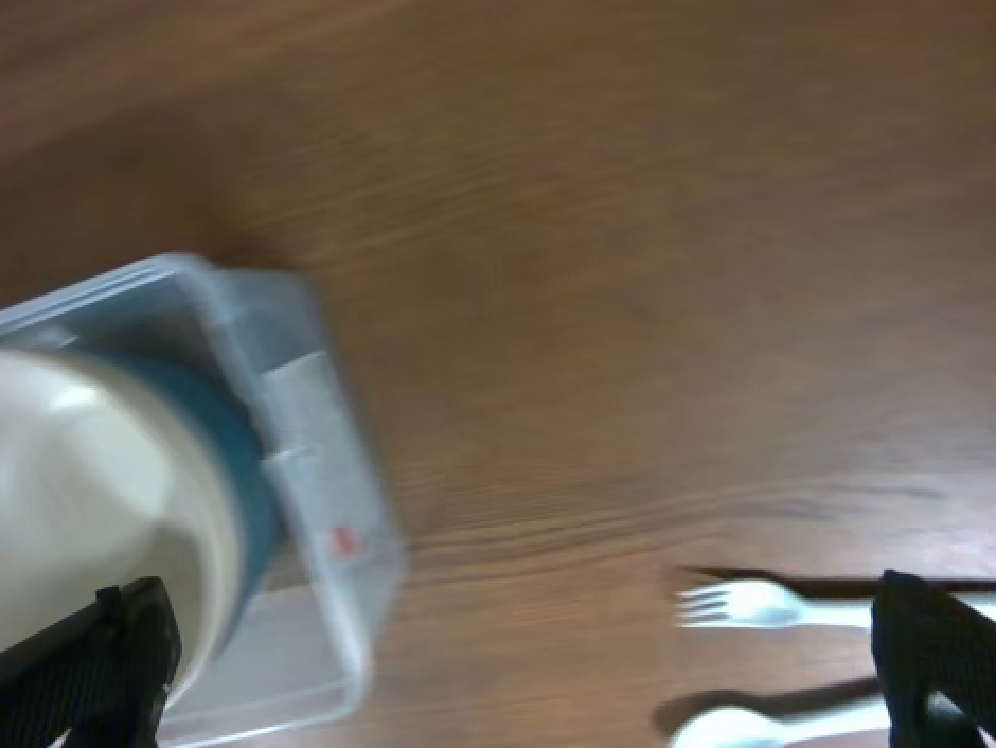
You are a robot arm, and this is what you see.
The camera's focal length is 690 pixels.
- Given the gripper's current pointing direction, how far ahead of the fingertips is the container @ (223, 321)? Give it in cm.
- Approx. 15.0 cm
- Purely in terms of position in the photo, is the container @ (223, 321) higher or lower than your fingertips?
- Higher
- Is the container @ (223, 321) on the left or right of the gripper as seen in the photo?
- Left
